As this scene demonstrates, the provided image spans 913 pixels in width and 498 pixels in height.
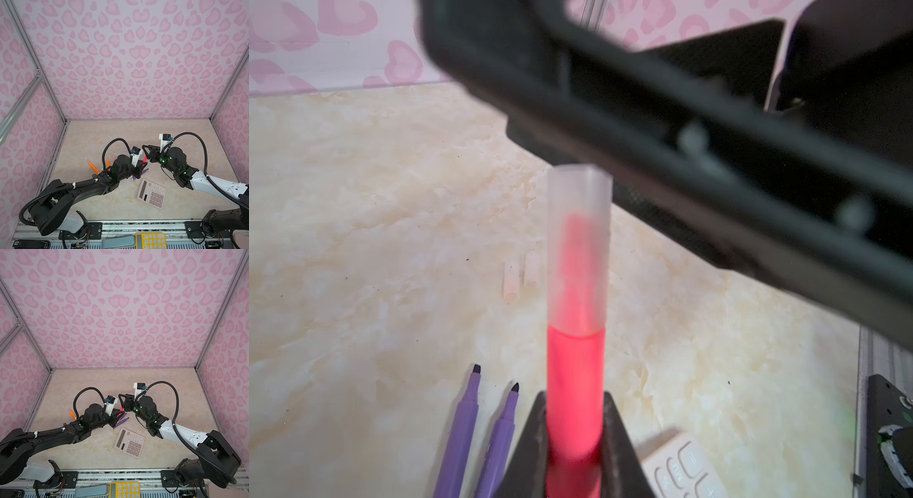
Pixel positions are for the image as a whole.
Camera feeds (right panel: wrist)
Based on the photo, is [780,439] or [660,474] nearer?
[660,474]

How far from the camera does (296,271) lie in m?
0.221

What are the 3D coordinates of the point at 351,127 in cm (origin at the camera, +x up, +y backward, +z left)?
(14.1, -33.4, 28.3)

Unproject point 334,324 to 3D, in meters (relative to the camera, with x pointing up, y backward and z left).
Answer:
(-0.054, -0.208, 0.190)

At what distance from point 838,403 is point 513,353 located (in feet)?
1.238

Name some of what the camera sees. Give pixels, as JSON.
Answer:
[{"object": "clear cap", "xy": [579, 240]}]

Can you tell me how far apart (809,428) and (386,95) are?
64.7cm

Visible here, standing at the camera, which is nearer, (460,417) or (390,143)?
(460,417)

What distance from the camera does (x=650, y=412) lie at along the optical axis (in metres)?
0.251

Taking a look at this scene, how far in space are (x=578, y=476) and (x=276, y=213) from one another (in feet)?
1.111

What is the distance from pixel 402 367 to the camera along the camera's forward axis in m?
0.207

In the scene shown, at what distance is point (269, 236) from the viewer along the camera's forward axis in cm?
22.9

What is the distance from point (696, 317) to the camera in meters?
0.336

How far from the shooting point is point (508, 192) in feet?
1.169

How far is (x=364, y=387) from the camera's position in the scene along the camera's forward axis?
19.3cm

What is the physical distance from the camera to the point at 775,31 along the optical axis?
0.270ft

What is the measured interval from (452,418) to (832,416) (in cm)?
39.3

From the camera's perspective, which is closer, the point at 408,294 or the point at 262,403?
the point at 262,403
